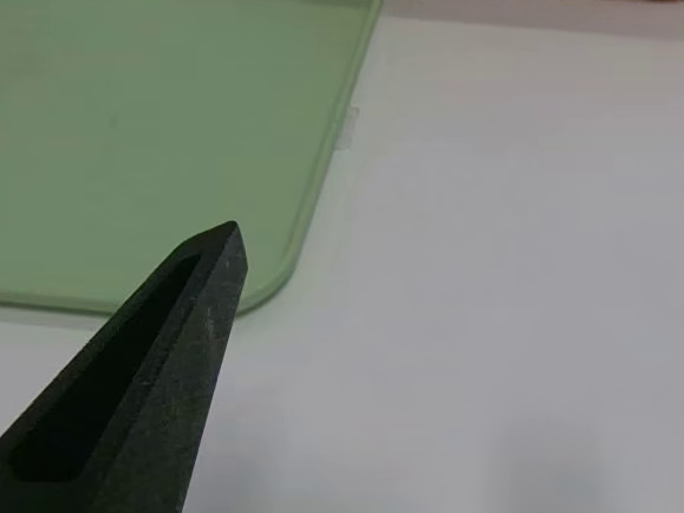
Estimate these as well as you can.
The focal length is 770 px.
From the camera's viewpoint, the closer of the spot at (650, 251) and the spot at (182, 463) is the spot at (182, 463).
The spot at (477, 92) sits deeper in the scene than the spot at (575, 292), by 8.9 centimeters.
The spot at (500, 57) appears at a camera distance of 39.0 centimeters.
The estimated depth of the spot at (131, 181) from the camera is 34.5 centimeters.
